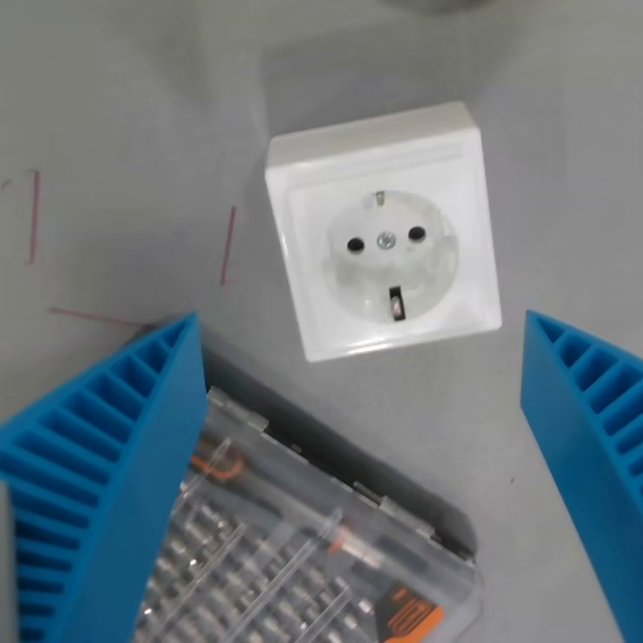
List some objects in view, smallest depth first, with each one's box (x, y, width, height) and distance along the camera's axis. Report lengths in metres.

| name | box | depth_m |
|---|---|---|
| white power socket | [267, 103, 234, 259] | 0.246 |
| clear plastic screwdriver case | [134, 388, 348, 255] | 0.310 |

